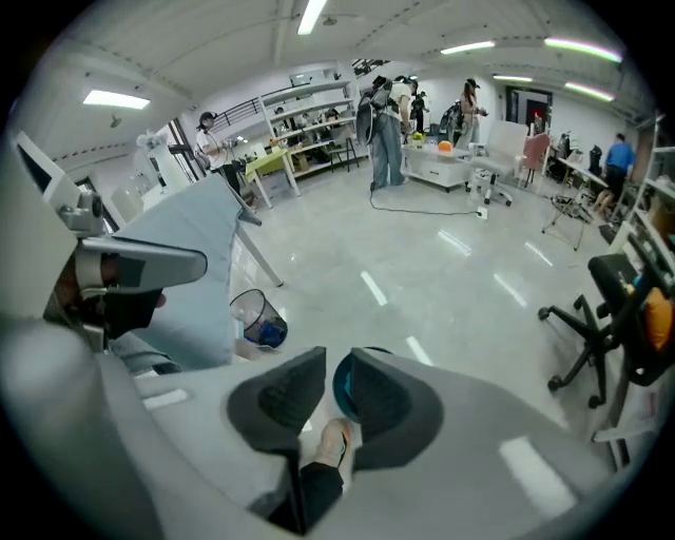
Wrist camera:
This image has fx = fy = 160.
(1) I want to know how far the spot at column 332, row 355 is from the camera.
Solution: 0.702 m
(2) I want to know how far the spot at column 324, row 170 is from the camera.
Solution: 3.490 m
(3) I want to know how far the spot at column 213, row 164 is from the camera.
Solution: 1.757 m
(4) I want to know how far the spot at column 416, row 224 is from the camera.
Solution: 1.239 m
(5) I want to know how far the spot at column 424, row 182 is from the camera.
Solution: 1.799 m
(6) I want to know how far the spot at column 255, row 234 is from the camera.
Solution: 1.848 m
